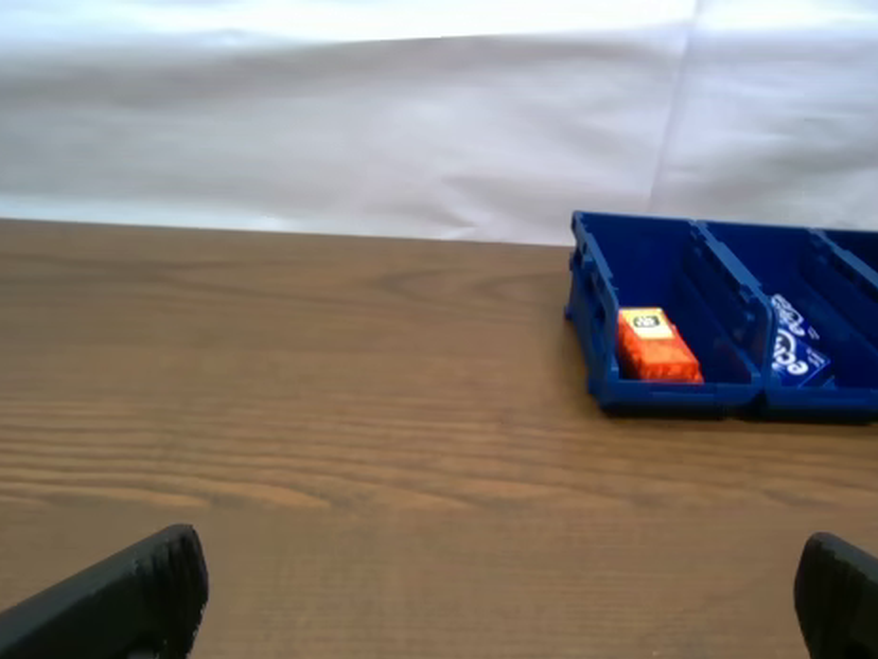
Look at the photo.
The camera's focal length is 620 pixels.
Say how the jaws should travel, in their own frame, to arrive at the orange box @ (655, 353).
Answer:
Right: 8.6 centimeters / down: 10.2 centimeters / forward: 27.4 centimeters
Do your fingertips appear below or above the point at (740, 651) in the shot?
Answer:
Above
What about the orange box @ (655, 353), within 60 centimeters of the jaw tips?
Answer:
Yes
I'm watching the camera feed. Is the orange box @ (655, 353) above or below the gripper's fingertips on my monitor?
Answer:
Above
